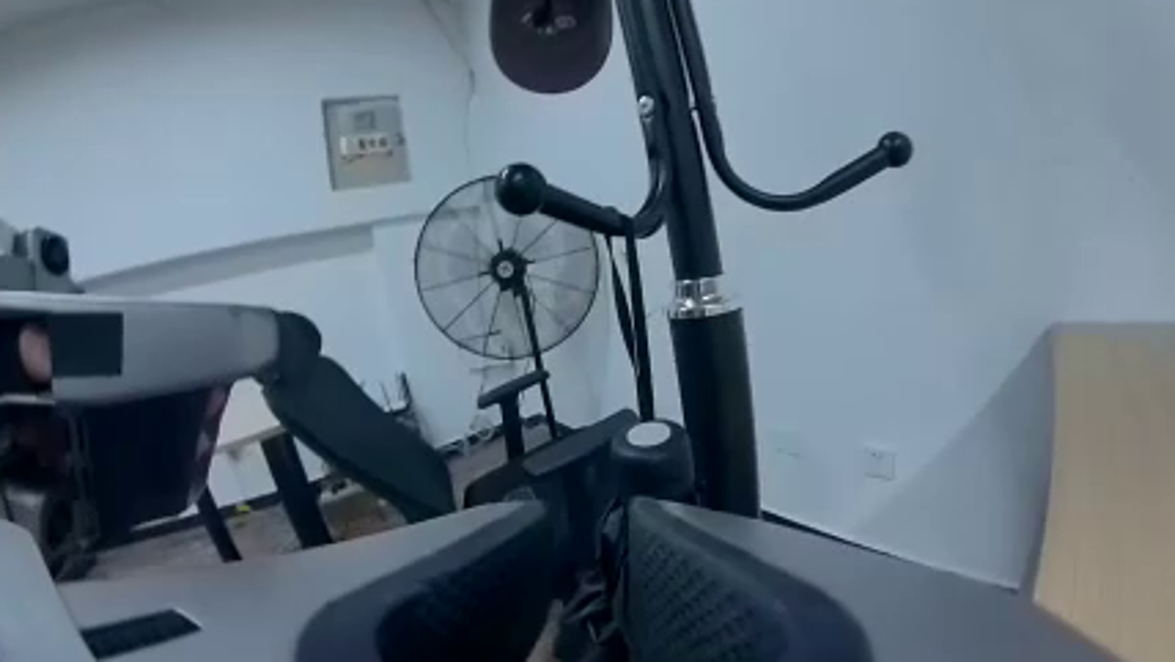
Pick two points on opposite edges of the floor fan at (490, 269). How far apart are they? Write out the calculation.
Physical size ≈ 82.3 cm
Edges: (423, 231), (580, 322)
Apparent size = sqrt((580 - 423)^2 + (322 - 231)^2) = 181 px
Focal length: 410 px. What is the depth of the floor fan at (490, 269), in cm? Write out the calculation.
Distance from the camera = focal length * physical size / apparent size = 410 * 82.3 / 181 = 186.4 cm
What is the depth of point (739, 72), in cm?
106.4
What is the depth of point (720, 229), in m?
1.255
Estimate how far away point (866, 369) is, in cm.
94.7
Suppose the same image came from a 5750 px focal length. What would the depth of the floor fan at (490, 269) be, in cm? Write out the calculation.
Distance from the camera = focal length * physical size / apparent size = 5750 * 82.3 / 181 = 2614.5 cm
